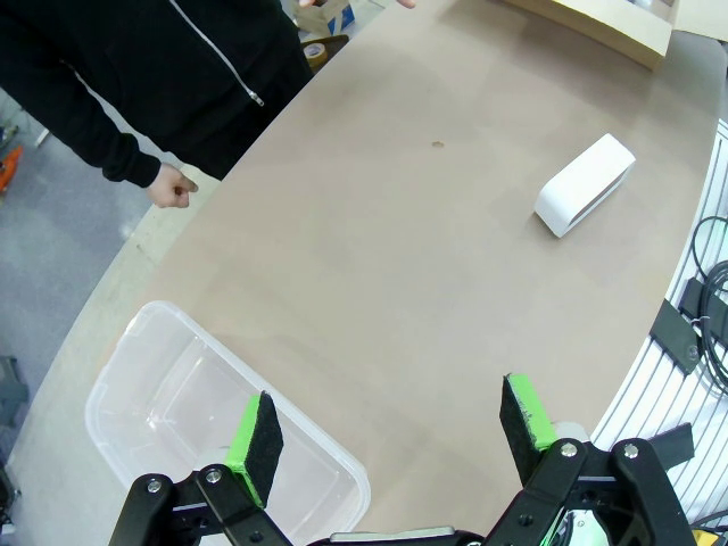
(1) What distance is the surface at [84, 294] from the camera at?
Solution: It's roughly 66.6 inches from the lens.
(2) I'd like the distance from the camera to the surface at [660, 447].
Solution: Roughly 18.4 inches.
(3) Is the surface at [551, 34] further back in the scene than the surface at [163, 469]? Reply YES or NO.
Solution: YES
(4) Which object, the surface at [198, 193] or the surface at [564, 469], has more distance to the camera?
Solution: The surface at [198, 193] is more distant.
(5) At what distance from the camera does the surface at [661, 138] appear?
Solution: The depth is 18.2 inches.
